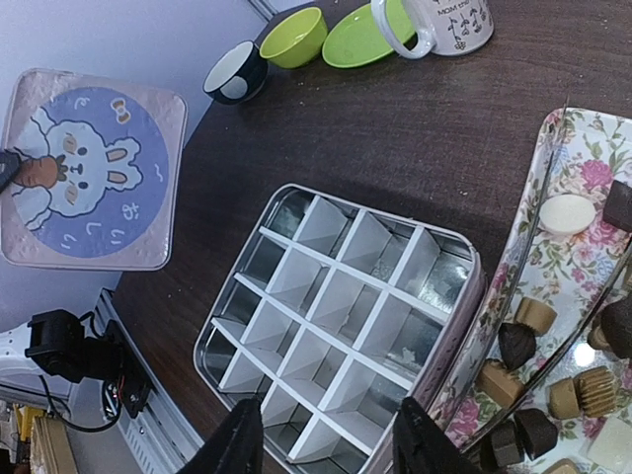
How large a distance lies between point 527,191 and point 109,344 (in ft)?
1.769

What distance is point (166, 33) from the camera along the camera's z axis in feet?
1.794

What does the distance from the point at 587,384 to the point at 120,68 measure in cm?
75.4

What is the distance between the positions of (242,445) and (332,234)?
209 mm

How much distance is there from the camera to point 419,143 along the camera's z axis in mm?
291

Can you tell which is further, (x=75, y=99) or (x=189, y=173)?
(x=189, y=173)

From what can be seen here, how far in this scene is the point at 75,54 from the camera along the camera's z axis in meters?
0.431

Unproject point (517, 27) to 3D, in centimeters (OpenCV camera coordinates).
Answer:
(21.4, -22.5, 27.2)

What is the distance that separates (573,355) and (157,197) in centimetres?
35.4

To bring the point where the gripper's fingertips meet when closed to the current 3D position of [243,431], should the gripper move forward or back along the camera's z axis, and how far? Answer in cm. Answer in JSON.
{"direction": "back", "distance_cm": 1.8}

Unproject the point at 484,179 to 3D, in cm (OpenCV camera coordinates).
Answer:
(12.9, -4.3, 24.2)

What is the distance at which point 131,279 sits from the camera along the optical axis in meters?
0.515

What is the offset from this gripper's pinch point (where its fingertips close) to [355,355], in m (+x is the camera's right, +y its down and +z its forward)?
(0.019, 0.018, 0.100)

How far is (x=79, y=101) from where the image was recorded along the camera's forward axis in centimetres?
24.1

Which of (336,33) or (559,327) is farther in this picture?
(336,33)

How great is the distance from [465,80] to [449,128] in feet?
0.209

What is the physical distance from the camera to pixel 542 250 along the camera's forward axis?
7.53 inches

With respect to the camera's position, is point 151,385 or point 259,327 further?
point 151,385

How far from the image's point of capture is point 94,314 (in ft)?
1.849

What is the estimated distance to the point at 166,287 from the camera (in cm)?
43.7

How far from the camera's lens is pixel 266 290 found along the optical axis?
25.5 centimetres

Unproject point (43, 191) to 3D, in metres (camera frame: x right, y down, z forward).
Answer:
(-0.250, -0.039, 0.230)

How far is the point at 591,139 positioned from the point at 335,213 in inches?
8.56

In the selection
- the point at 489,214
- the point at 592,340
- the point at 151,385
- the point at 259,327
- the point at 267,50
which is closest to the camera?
the point at 592,340

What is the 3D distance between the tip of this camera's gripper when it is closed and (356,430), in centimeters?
11.1

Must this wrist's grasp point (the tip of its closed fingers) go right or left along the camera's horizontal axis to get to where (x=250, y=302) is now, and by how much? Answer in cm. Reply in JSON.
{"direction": "left", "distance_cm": 6.2}

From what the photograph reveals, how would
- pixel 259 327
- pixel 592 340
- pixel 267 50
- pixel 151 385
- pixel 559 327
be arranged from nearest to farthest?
pixel 592 340 < pixel 559 327 < pixel 259 327 < pixel 151 385 < pixel 267 50
